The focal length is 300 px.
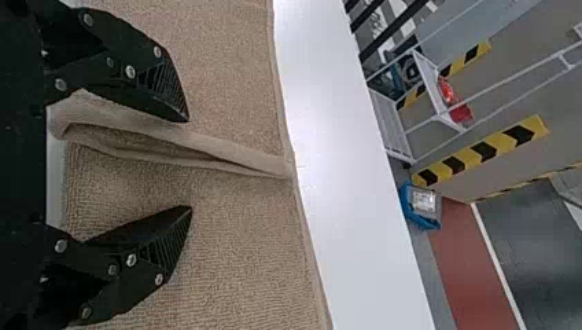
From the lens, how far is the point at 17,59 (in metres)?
0.097

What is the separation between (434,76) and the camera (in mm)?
1874

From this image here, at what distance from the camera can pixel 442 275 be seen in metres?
1.800

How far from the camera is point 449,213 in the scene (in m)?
2.235

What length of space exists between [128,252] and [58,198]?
6.8cm

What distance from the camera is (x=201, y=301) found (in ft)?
0.560

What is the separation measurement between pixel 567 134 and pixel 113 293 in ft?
7.041

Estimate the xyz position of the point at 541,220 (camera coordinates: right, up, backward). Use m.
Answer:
(3.017, -0.698, -3.620)

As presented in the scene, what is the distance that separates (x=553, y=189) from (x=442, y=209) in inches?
161.71

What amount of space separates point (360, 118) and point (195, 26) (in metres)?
0.224

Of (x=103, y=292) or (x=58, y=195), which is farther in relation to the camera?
(x=58, y=195)

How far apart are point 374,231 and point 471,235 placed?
240.6cm

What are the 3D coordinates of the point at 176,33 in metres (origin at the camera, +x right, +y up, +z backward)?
(-0.102, 0.111, -0.254)

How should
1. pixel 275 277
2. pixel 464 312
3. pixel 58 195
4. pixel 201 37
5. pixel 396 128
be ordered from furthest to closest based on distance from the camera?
pixel 396 128 → pixel 464 312 → pixel 201 37 → pixel 275 277 → pixel 58 195

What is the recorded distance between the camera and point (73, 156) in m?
0.170

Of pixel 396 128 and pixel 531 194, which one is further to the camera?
pixel 531 194

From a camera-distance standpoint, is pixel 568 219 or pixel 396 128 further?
pixel 568 219

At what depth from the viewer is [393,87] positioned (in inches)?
102.53

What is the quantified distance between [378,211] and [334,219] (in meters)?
0.070

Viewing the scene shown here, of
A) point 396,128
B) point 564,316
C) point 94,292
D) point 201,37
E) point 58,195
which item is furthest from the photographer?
point 564,316

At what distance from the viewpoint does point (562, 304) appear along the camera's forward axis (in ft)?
9.010

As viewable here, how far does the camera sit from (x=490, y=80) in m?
1.793

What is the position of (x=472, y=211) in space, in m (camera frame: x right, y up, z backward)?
(1.509, -0.402, -2.517)
